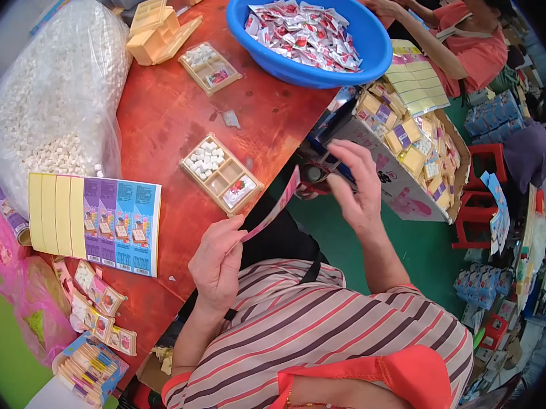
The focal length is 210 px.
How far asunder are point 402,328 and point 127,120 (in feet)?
1.872

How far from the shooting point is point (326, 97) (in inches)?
15.04

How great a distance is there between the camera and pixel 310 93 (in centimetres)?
38.1

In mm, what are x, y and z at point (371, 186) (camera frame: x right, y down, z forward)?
(123, -23, 242)

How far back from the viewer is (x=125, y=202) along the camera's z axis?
313mm

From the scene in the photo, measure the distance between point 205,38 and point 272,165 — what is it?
1.162ft

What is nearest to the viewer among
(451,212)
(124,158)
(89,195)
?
(89,195)

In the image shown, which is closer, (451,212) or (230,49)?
(230,49)

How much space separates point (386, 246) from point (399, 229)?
51.96 inches

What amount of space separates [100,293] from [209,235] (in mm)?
330

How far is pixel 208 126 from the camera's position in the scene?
0.359 meters

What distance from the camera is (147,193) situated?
0.320 m

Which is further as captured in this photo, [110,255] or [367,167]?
[110,255]

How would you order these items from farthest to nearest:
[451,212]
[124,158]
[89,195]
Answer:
1. [451,212]
2. [124,158]
3. [89,195]

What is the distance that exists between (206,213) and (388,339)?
1.098 ft

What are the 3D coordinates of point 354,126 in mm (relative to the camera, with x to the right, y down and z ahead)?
(241, -226, 554)

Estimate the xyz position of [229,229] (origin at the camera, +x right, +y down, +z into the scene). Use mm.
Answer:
(-52, 30, 245)

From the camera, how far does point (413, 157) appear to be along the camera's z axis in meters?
0.537

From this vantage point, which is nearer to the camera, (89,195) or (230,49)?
(89,195)

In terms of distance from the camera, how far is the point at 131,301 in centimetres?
33.1

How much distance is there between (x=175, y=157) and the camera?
1.142ft

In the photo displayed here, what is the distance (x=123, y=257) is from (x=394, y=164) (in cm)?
72.7

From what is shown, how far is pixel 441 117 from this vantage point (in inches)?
22.79
